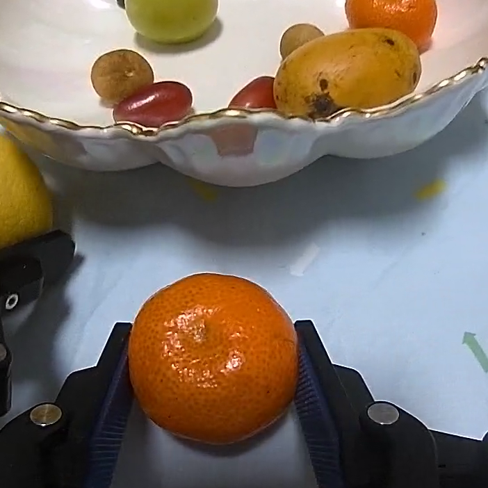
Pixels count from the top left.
Operator: Discarding the one that sits higher in the picture, which of the orange at (211, 342) or the mango is kept?
Robot: the orange
Operator: If a box is put right beside the orange at (211, 342) on its right-hand side in the picture, is it horizontally closer to the mango than the orange at (211, 342) is?
Robot: yes
Operator: Stitching this image onto the left end of a panorama, would the mango sit nearer the stitch line than the far edge?
Robot: yes
